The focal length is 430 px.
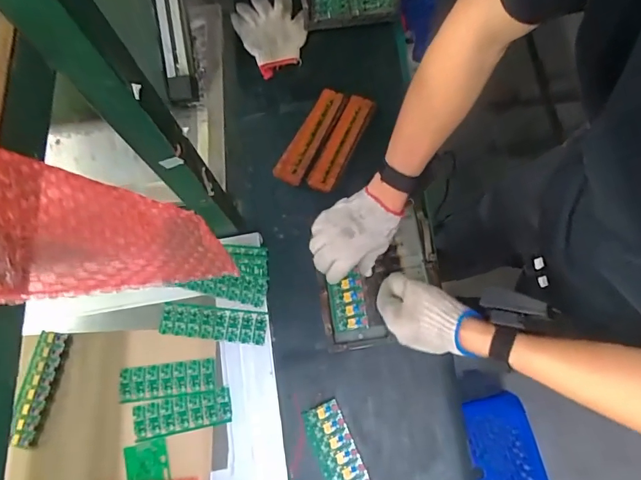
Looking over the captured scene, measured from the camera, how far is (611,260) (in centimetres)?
42.1

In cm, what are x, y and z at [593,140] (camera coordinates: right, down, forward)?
(24.1, -8.8, 38.2)

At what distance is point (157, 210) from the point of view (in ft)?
1.20

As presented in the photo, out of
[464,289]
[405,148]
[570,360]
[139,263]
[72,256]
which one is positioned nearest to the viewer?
[72,256]

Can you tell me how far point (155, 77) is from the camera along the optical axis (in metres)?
0.89

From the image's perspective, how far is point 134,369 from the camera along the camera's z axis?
2.057 feet

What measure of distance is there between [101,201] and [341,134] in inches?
19.57

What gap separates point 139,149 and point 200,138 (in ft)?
1.19

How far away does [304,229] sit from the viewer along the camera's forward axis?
69.9 cm

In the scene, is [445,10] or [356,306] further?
[445,10]

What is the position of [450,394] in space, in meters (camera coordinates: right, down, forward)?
(0.187, 0.223, 0.622)

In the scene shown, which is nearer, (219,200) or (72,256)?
(72,256)

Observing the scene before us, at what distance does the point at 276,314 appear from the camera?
64.3cm

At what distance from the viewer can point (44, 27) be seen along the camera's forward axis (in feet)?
0.92

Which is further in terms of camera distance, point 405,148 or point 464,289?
point 464,289

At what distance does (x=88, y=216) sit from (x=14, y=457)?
1.703 ft

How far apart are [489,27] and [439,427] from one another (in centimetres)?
50.1

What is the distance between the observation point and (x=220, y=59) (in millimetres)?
797

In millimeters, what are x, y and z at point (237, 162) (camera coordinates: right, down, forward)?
(-145, -135, 756)

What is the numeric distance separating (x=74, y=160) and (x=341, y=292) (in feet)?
1.76

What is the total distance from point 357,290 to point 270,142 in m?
0.31

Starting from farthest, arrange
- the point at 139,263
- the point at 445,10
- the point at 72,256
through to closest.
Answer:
the point at 445,10 → the point at 139,263 → the point at 72,256

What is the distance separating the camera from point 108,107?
0.36 metres
